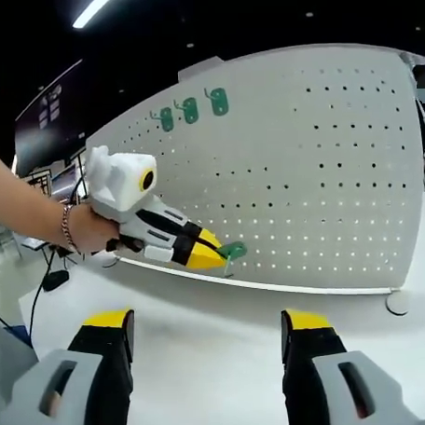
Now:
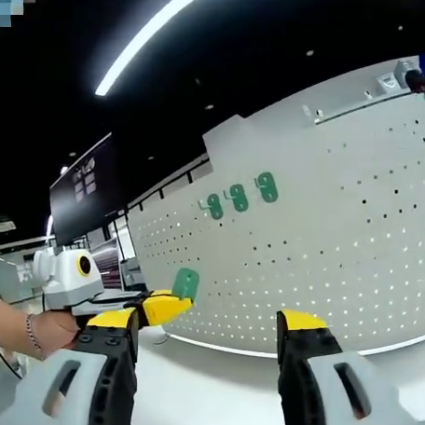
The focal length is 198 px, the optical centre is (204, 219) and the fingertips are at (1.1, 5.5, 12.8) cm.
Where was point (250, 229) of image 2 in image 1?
[198, 143]
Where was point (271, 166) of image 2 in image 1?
[226, 83]
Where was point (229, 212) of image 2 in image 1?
[180, 124]
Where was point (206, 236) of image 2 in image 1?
[156, 149]
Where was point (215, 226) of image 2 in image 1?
[165, 139]
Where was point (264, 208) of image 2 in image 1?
[213, 120]
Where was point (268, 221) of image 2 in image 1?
[217, 135]
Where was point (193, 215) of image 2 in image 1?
[145, 128]
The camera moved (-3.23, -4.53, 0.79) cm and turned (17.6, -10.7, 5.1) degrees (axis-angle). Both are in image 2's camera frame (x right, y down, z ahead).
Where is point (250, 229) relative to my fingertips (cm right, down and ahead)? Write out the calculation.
Same point in image 1: (198, 143)
Lens distortion: too large to triangulate
Estimated depth: about 30.8 cm
Right of the camera: about 7.3 cm
Down from the camera: about 1.6 cm
Offset = (right, down, depth) - fingertips = (7.3, 1.6, 30.8) - (1.1, 5.5, 12.8) = (6.2, -3.9, 18.0) cm
Between the fingers? no
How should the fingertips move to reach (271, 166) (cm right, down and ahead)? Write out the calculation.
Same point in image 1: (226, 83)
Lens distortion: too large to triangulate
Estimated depth: about 27.0 cm
Right of the camera: about 9.9 cm
Down from the camera: about -7.8 cm
Offset = (right, down, depth) - fingertips = (9.9, -7.8, 27.0) - (1.1, 5.5, 12.8) = (8.8, -13.3, 14.2) cm
Between the fingers? no
